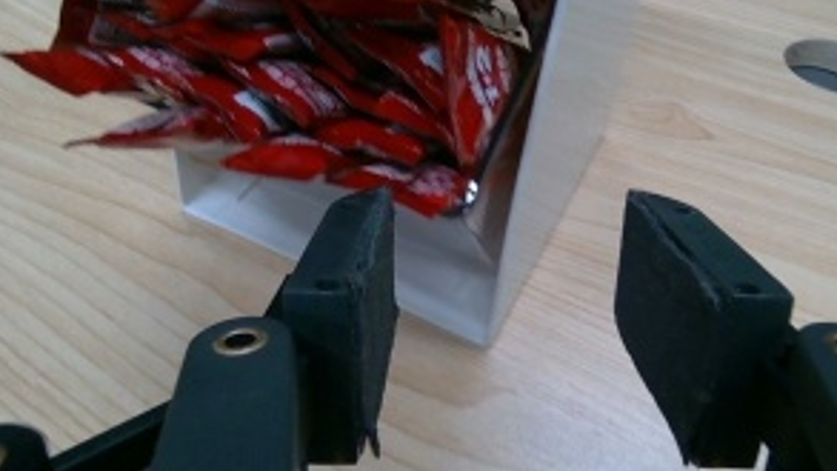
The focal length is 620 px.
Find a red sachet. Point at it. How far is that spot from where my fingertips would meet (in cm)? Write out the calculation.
Where the fingertips would meet: at (505, 255), depth ≈ 11.2 cm
Red sachet: at (481, 58), depth ≈ 13.6 cm
Forward = object depth - fingertip depth = 13.6 - 11.2 = 2.4 cm
Right of the fingertips ≈ -0.3 cm
Down from the fingertips ≈ -4.2 cm
Straight-line distance = √(forward² + right² + down²) = √(2.4² + (-0.3)² + (-4.2)²) = 4.8 cm
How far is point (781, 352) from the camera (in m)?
0.074
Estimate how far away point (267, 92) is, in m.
0.140
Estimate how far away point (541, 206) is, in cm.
20.7
